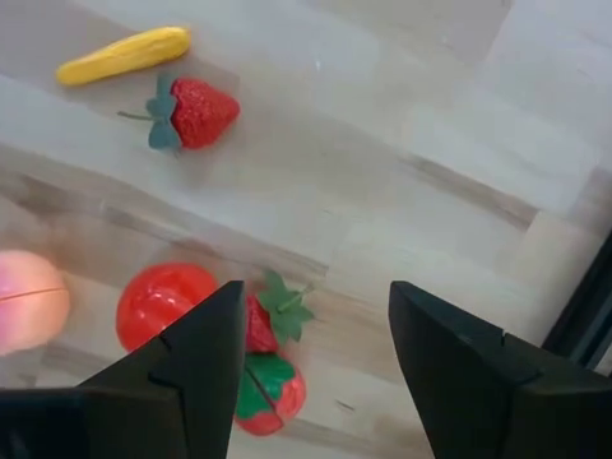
**Question:** In the wrist camera, up or down from the end effector centerline, how far is the strawberry located at (193, 110)? Roughly is fine. Tell me briefly.
**Answer:** I'd say 4cm up.

**Question:** side-to-side offset of the red tomato located at (170, 287) from fingertips
Roughly is fine. Tell me briefly.
**Answer:** My estimate is 7cm left.

**Question:** Compute the depth of the strawberry located at (193, 110) in camera coordinates. Roughly is fine. Tell me briefly.
**Answer:** Its depth is about 18cm.

**Question:** How far left or right of the fingertips is the strawberry located at (193, 110)? Roughly is fine. Tell me briefly.
**Answer:** It's 5cm left.

